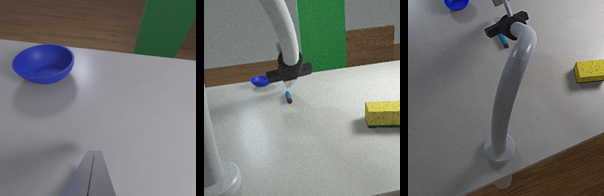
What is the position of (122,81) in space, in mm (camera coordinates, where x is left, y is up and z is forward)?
(-44, 29, 223)

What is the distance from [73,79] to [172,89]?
172 millimetres

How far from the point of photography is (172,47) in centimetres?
115.5

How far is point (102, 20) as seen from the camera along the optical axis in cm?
205.1

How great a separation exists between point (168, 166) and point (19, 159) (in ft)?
0.53

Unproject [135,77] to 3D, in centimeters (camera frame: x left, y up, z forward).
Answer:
(-7.0, 3.7, 22.9)

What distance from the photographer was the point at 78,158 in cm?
14.4

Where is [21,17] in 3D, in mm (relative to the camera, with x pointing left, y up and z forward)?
(1137, 1195, 1989)

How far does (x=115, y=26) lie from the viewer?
190.9 cm

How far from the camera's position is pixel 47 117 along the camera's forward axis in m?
0.18

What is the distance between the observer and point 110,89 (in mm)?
209

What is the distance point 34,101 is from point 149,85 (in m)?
0.19

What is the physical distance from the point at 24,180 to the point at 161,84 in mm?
229

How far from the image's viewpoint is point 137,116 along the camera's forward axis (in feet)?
0.58

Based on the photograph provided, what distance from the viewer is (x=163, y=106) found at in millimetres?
189

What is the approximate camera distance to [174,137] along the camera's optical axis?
15.9 centimetres

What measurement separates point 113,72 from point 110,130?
0.12 metres
